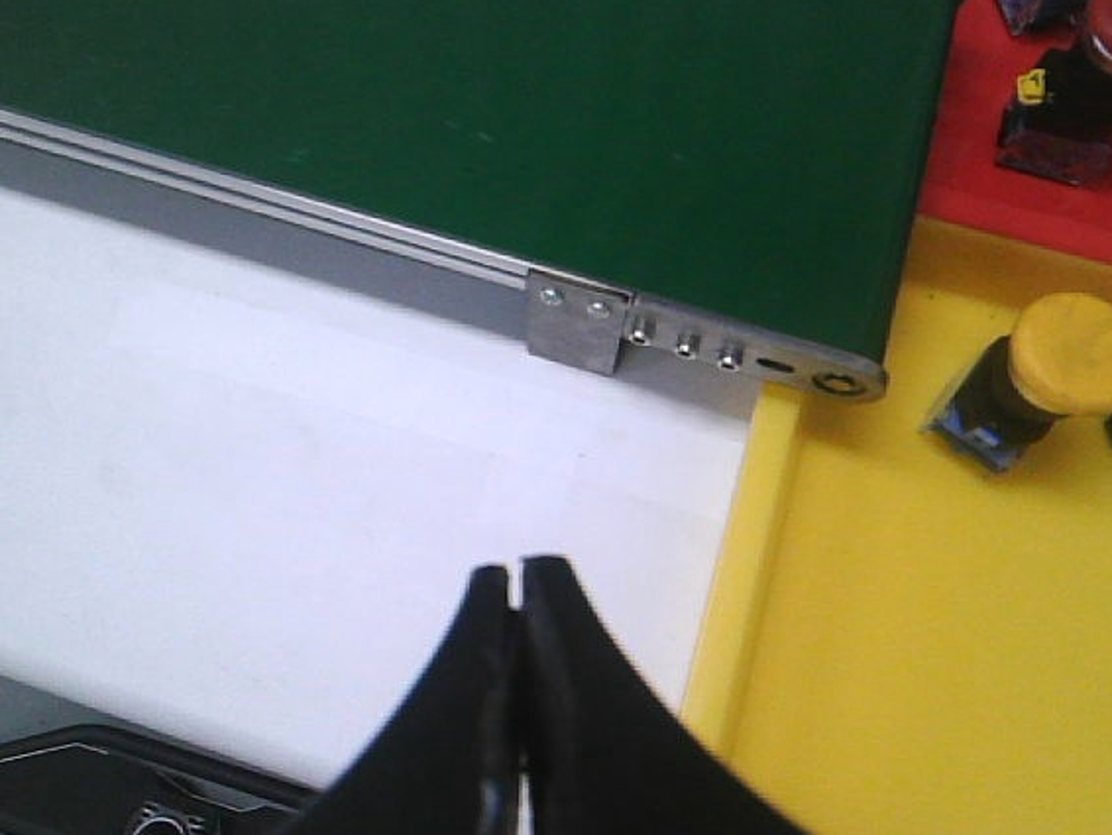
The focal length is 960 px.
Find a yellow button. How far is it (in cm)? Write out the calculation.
Location: (1079, 352)
Edges: (1078, 293), (1078, 413)
Apparent size = 413 - 293 = 120 px
Physical size ~ 3.6 cm
Depth = focal length * physical size / apparent size = 960 * 3.6 / 120 = 28.8 cm
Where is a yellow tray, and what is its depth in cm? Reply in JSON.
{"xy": [922, 661], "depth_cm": 32.5}
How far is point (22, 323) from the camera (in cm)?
37.3
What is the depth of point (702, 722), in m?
0.296
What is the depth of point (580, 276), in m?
0.301
